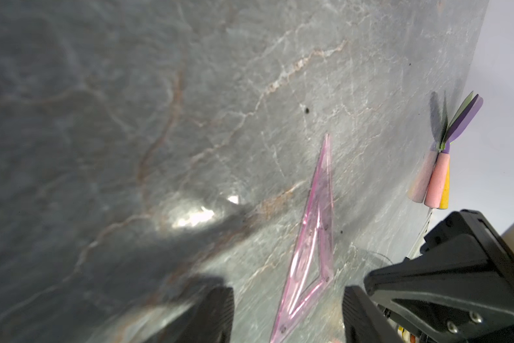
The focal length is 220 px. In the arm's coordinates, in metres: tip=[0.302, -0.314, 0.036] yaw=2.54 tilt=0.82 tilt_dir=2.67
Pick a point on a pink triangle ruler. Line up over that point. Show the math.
Pink triangle ruler: pixel (310, 252)
Spot straight below the gripper: (254, 272)
Gap right in the picture ≈ 0.046 m
Gap up in the picture ≈ -0.017 m (measured parallel to the ground, though from here the point appears above the landing spot)
Picture right, in the arm's axes = (cos(yaw), sin(yaw)) = (cos(2.54), sin(2.54)) = (-0.824, 0.566)
Picture up, in the arm's axes = (-sin(yaw), cos(yaw)) = (-0.566, -0.824)
Move = gap right × picture right + gap up × picture up = 0.046 × (-0.824, 0.566) + (-0.017) × (-0.566, -0.824) = (-0.028, 0.040) m
Target = tip + move = (0.302, -0.314) + (-0.028, 0.040) = (0.274, -0.274) m
Length of the move = √((-0.028)² + 0.040²) = 0.049 m
Lined up before moving (within 0.02 m)? 0.049 ≥ 0.02, so no
